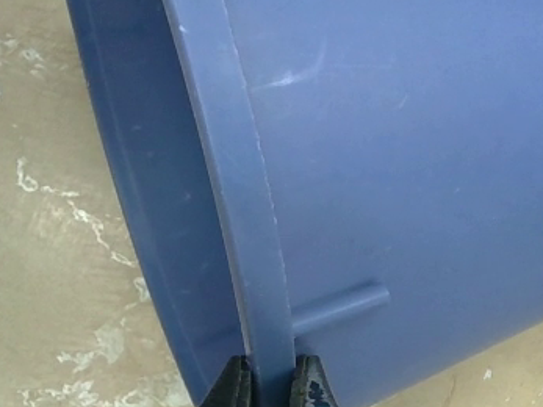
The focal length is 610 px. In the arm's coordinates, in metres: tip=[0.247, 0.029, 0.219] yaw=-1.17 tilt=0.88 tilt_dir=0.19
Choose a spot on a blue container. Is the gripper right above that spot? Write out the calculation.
Blue container: at (406, 119)
Spot straight below the gripper: (205, 318)
Offset right in the picture ≈ 0.019 m
Offset up in the picture ≈ 0.053 m
Picture right, in the arm's axes = (cos(yaw), sin(yaw)) = (cos(-1.17), sin(-1.17)) = (0.390, -0.921)
Picture up, in the arm's axes = (-sin(yaw), cos(yaw)) = (0.921, 0.390)
Move = offset right · picture right + offset up · picture up = 0.019 · (0.390, -0.921) + 0.053 · (0.921, 0.390) = (0.056, 0.003) m
New position = tip + move = (0.247, 0.029) + (0.056, 0.003) = (0.303, 0.032) m
Distance to move = √(0.056² + 0.003²) = 0.056 m
Lined up (within 0.02 m)? 0.056 ≥ 0.02, so no
